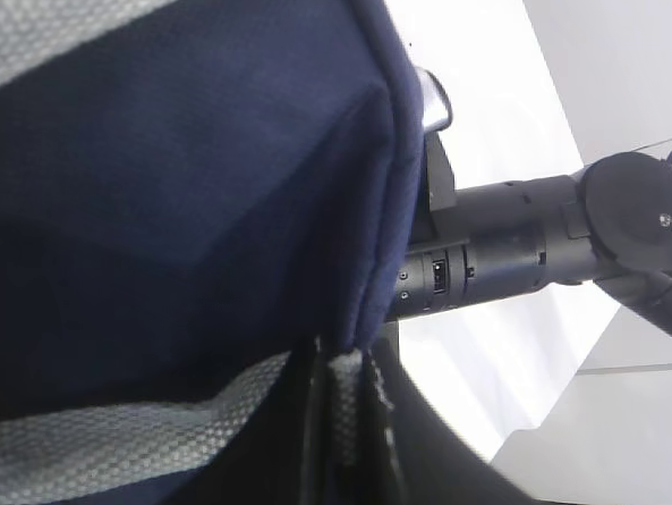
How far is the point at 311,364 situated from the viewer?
10.1 centimetres

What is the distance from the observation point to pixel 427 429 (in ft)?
0.27

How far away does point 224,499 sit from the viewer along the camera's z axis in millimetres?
65

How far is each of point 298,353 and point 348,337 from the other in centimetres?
1.0

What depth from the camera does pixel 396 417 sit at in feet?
0.28

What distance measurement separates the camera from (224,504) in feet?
0.21

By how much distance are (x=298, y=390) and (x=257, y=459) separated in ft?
0.06

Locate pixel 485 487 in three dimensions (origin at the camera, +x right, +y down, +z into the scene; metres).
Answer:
(0.018, 0.028, 0.068)

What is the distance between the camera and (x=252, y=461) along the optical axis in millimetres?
74

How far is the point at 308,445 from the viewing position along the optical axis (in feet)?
0.26

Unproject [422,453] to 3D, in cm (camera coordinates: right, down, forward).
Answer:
(1.2, 2.7, 7.6)

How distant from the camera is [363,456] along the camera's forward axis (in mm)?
94

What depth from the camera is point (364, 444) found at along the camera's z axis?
0.09 m

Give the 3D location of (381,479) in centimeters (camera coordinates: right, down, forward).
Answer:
(0.6, 2.9, 7.2)
